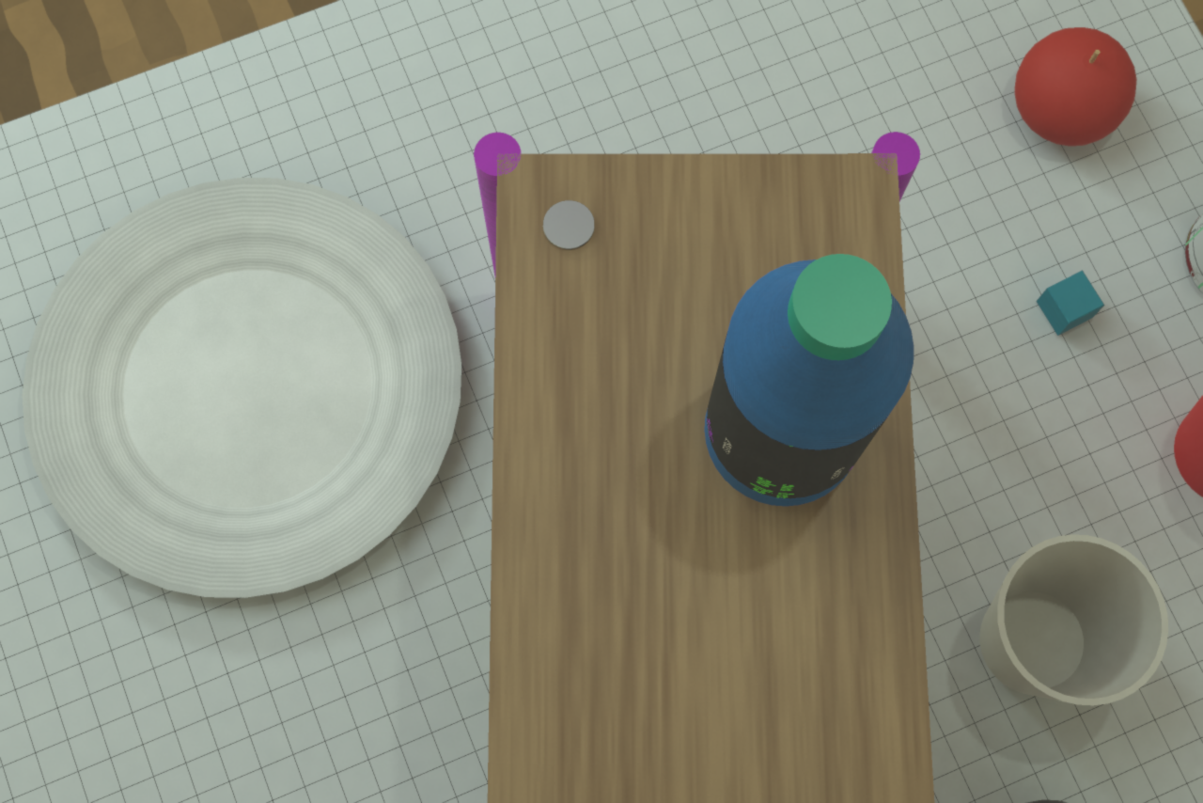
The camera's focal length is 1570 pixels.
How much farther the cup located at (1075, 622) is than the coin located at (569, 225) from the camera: 6 inches.
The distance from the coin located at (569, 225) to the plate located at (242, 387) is 10 inches.
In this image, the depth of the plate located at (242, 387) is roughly 33 inches.
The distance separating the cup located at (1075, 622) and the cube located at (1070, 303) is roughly 7 inches.
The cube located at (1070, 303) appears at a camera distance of 32 inches.
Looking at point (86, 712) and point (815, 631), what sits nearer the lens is point (815, 631).
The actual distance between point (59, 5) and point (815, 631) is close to 56 inches.
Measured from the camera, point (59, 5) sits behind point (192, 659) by 38 inches.
